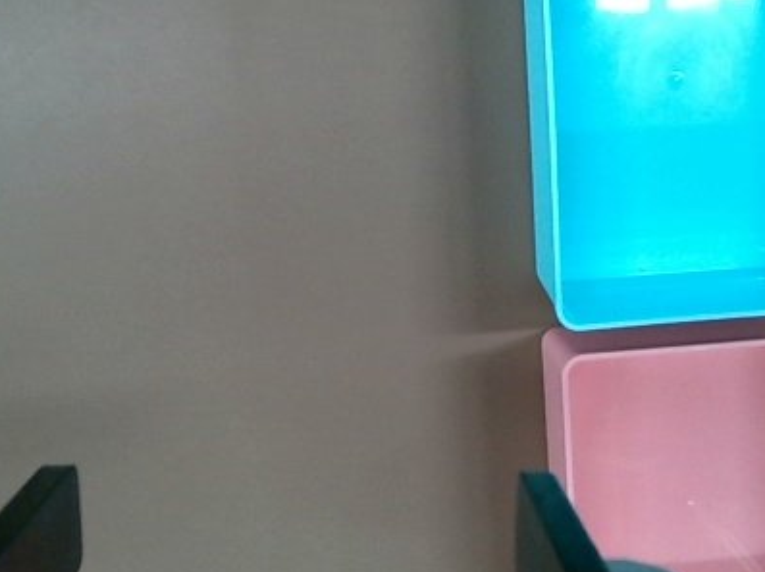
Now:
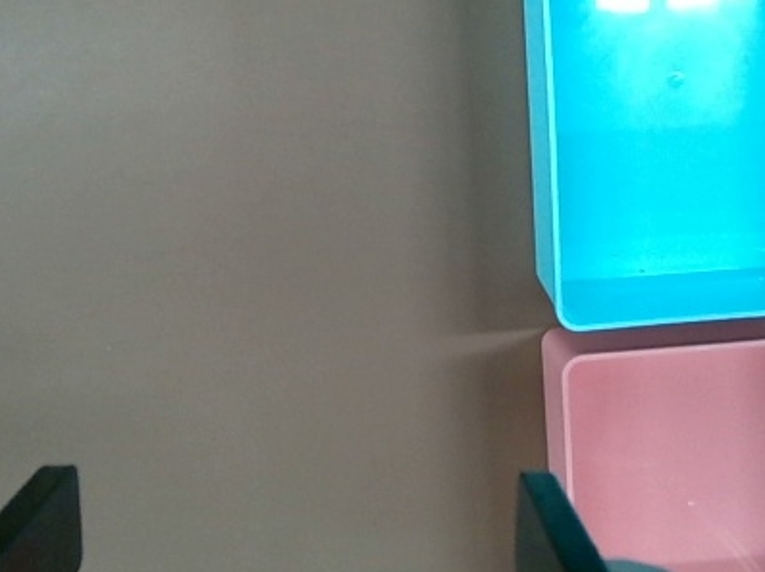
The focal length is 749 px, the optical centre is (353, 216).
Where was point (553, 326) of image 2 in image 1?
[554, 326]
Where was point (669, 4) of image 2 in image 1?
[669, 4]
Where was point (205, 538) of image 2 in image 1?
[205, 538]
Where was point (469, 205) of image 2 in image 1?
[469, 204]
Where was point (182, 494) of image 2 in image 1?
[182, 493]
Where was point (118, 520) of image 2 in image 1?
[118, 520]
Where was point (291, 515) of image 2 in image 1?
[292, 514]
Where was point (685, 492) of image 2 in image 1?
[685, 491]
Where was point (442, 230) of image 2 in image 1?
[442, 229]
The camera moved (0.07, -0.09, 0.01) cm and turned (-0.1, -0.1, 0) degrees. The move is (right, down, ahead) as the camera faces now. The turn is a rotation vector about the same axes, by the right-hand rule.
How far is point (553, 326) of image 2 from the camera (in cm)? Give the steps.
In image 1: (554, 326)
Lens distortion: small
With the camera's turn undone = (554, 326) rotated by (0.1, 0.1, 0) degrees = (555, 325)
Disparity in x = 555 - 553 = 2 px, too small to triangulate
Depth by eye ~ 58.6 cm
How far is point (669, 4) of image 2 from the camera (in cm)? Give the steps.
In image 1: (669, 4)
Lens distortion: small
With the camera's turn undone = (669, 4) rotated by (0.1, 0.1, 0) degrees = (671, 2)
Disparity in x = 671 - 669 = 2 px, too small to triangulate
Depth by eye ~ 55.8 cm
